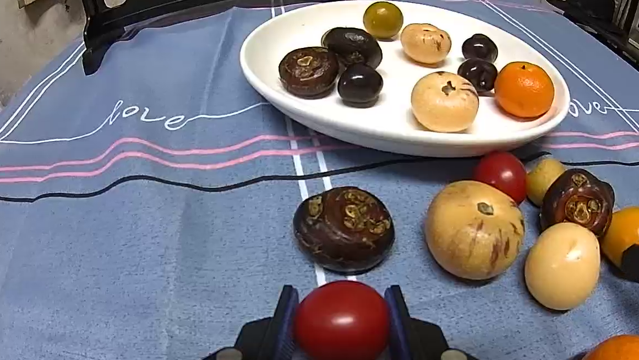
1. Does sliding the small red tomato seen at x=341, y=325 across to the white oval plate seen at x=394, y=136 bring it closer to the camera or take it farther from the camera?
farther
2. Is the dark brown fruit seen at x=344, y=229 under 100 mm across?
Yes.
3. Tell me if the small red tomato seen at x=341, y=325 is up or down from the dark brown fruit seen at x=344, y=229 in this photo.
down
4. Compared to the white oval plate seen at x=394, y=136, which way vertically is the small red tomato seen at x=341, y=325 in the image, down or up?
down
